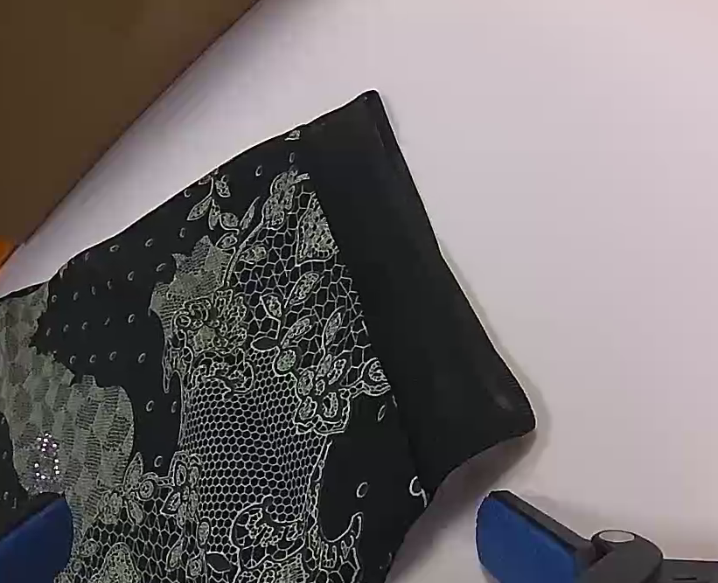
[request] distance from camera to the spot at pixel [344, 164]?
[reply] 9.3 inches
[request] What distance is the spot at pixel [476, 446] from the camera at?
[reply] 6.4 inches
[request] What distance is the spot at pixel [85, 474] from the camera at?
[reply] 10.3 inches
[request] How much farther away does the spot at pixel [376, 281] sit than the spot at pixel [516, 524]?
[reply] 3.6 inches
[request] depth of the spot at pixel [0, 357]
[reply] 14.4 inches
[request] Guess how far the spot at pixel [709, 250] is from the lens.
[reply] 5.8 inches
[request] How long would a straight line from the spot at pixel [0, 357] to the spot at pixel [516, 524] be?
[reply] 14.2 inches
